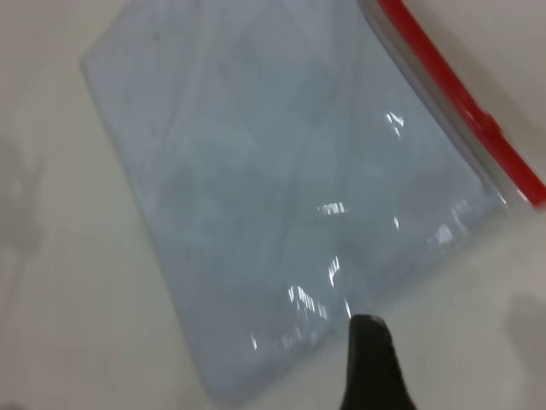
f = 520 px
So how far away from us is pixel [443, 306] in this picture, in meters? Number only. 0.262
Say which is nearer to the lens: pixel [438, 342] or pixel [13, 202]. pixel [438, 342]
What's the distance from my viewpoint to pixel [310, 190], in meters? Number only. 0.311
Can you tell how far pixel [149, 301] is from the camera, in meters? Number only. 0.380
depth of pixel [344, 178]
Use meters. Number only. 0.300
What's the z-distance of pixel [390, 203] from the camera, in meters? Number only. 0.282
